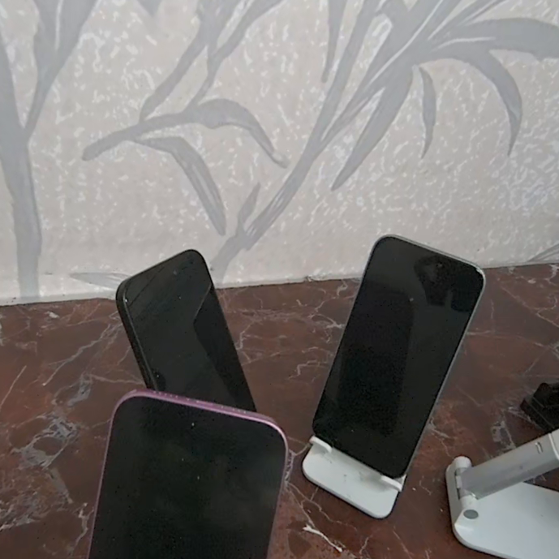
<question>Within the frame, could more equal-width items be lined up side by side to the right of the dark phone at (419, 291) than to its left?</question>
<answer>no</answer>
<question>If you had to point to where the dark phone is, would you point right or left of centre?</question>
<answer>right</answer>
